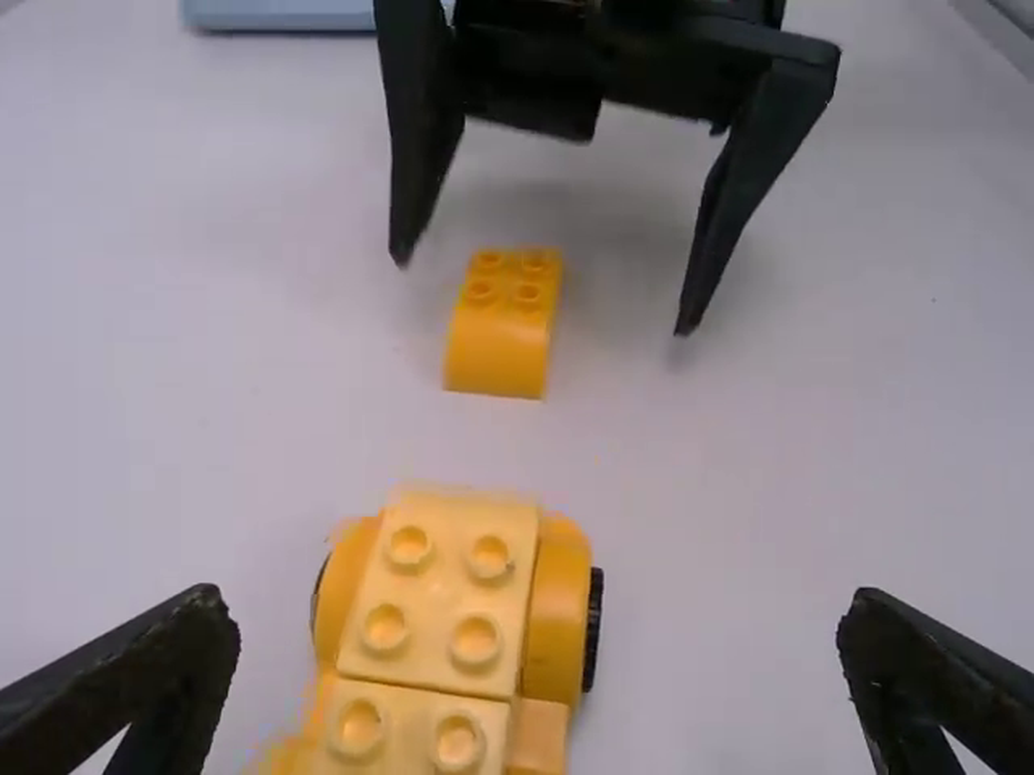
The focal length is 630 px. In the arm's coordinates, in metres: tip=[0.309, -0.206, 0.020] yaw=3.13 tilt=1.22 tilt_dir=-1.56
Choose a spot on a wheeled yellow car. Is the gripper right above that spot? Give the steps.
Wheeled yellow car: at (438, 620)
Going straight down, the gripper lands at: (547, 699)
Gap right in the picture ≈ -0.018 m
Gap up in the picture ≈ 0.010 m
Picture right, in the arm's axes = (cos(yaw), sin(yaw)) = (cos(3.13), sin(3.13)) = (-1.000, 0.012)
Picture up, in the arm's axes = (-sin(yaw), cos(yaw)) = (-0.012, -1.000)
Move = gap right × picture right + gap up × picture up = -0.018 × (-1.000, 0.012) + 0.010 × (-0.012, -1.000) = (0.018, -0.010) m
Target = tip + move = (0.309, -0.206) + (0.018, -0.010) = (0.327, -0.216) m
Length of the move = √(0.018² + (-0.010)²) = 0.021 m
Lined up (within 0.02 m)? 0.021 ≥ 0.02, so no
